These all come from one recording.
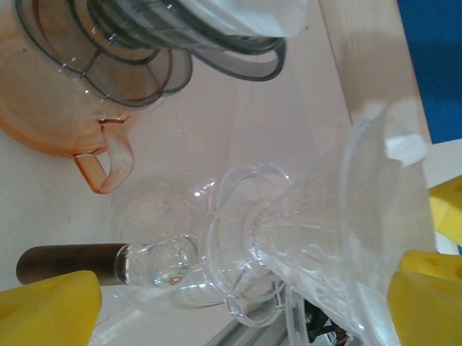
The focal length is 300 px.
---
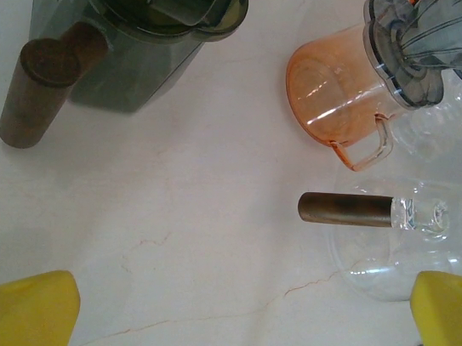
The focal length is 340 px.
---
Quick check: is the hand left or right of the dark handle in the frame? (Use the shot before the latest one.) right
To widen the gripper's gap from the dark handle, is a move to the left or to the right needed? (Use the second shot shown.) left
